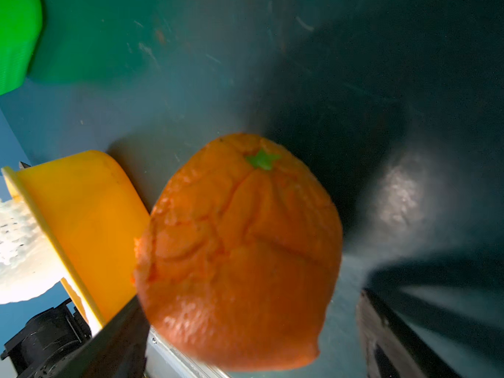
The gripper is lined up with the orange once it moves zero centimetres left and four centimetres up.
